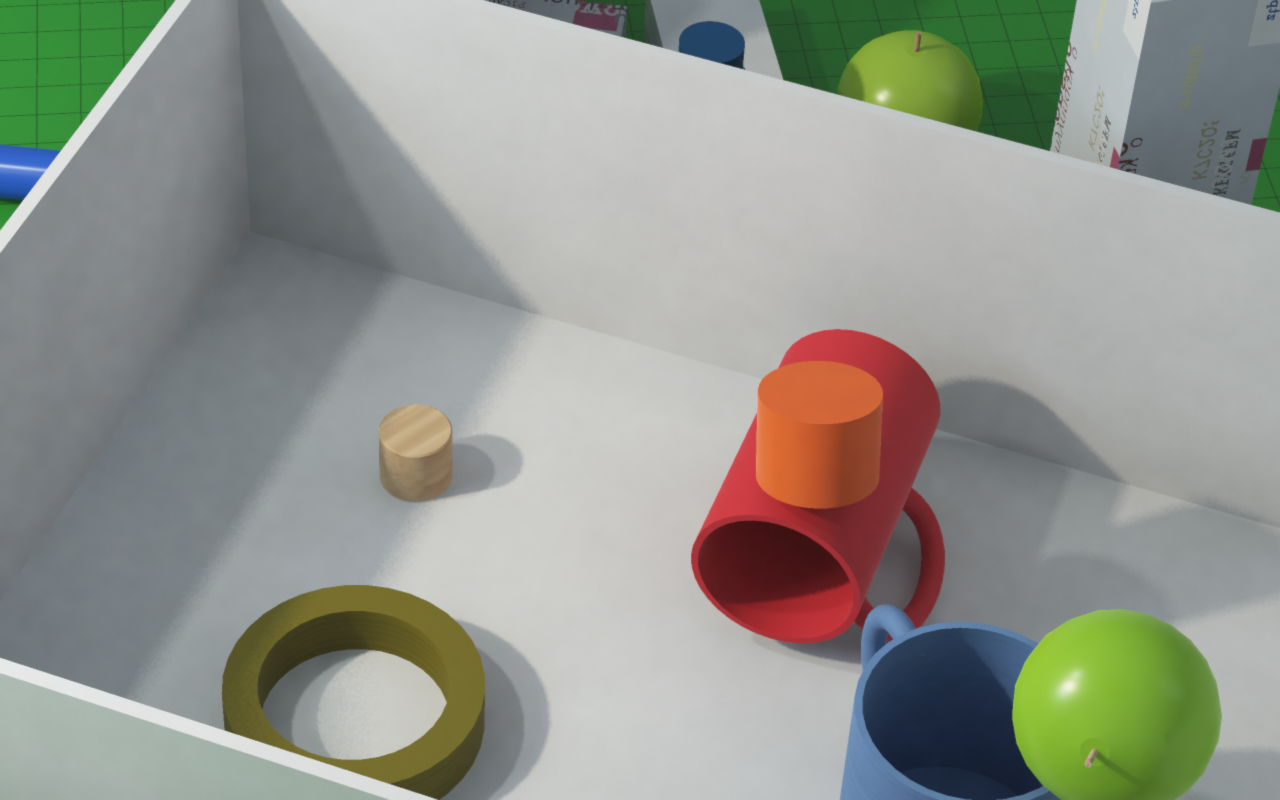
Question: How far off is the spot at (168, 579) from whoever took this picture?
Answer: Looks like 134 centimeters.

Question: How far off is the cylinder at pixel (818, 434) from whoever took this picture?
Answer: Looks like 124 centimeters.

Question: How far off is the spot at (1133, 318) from whoever took this picture?
Answer: Looks like 134 centimeters.

Question: How far off is the spot at (511, 509) from whoever took this picture?
Answer: Looks like 138 centimeters.

Question: How far off is the mug at pixel (937, 713) from whoever took this picture?
Answer: Looks like 126 centimeters.

Question: How far off is the spot at (891, 692) from whoever took this picture?
Answer: Looks like 124 centimeters.

Question: Which has the larger distance to the camera, the spot at (642, 37) or the spot at (735, 170)?
Answer: The spot at (642, 37), I'd say.

